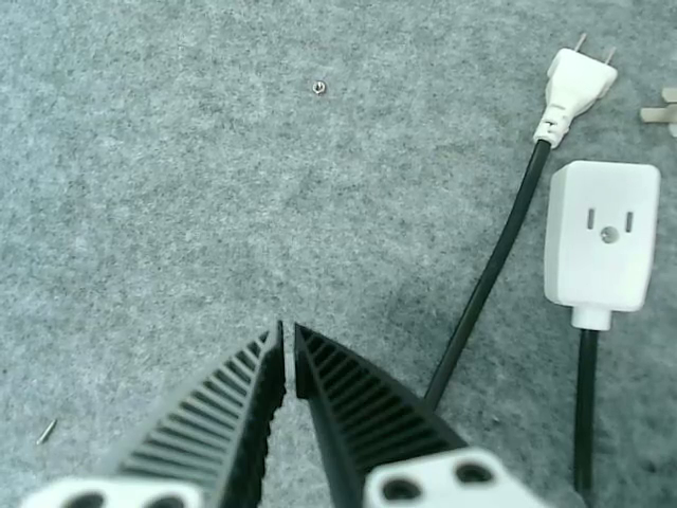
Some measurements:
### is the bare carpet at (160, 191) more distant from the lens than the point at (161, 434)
yes

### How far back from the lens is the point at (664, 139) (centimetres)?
about 18.6 centimetres

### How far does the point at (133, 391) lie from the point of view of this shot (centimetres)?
about 18.2 centimetres

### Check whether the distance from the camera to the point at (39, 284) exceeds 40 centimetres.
no

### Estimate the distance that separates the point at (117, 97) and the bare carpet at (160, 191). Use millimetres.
about 50 millimetres

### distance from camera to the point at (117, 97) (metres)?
about 0.211 metres

